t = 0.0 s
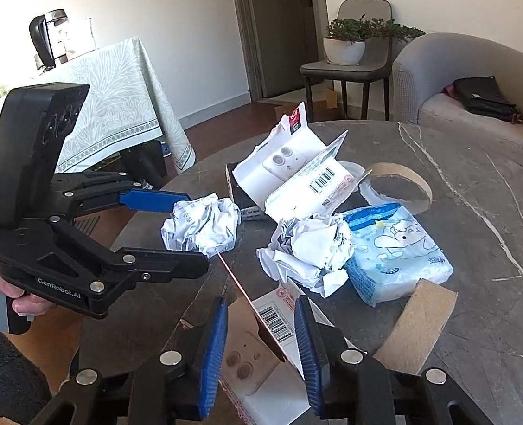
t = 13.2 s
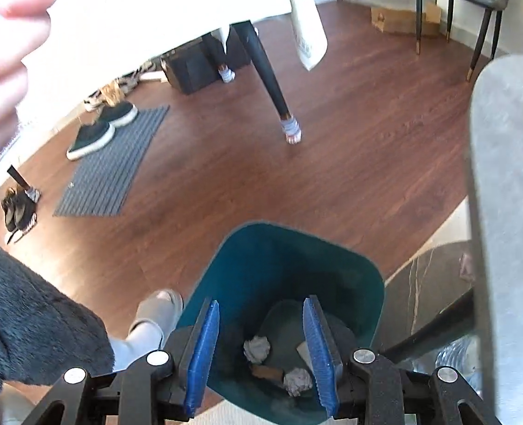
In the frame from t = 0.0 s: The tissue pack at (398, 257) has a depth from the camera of 16 cm.
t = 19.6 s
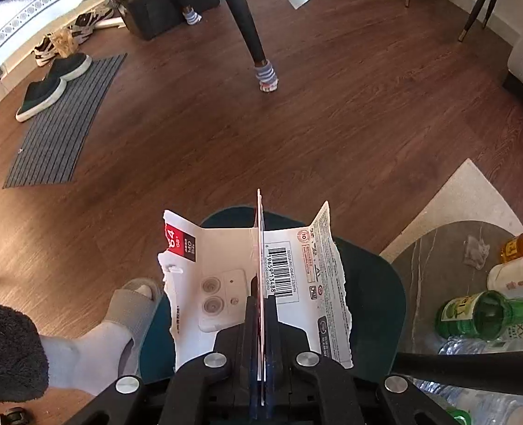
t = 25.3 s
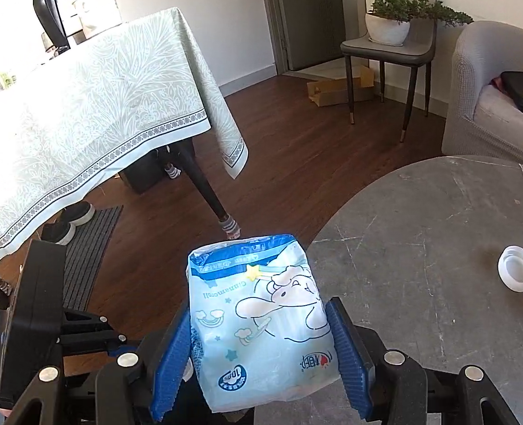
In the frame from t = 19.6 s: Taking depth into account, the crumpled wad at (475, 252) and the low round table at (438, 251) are 8 cm apart.
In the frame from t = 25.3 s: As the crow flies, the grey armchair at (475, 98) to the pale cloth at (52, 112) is 116 cm.
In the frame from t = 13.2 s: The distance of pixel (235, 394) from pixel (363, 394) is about 30 cm.
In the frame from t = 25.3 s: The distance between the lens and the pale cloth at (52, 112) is 39 cm.
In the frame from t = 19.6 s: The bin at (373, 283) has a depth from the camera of 25 cm.
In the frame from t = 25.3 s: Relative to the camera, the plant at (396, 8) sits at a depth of 86 cm.
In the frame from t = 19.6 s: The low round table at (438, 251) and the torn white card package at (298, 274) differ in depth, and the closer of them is the torn white card package.
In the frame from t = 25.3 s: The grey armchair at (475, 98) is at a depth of 71 cm.
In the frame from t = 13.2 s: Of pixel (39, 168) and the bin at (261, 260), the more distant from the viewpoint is pixel (39, 168).
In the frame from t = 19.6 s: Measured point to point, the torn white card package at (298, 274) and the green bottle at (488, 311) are 29 cm apart.
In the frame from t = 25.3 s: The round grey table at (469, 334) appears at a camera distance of 14 cm.
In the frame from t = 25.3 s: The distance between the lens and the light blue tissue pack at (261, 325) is 10 cm.
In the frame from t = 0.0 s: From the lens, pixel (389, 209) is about 19 cm away.
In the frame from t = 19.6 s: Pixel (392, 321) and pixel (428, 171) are 49 cm apart.
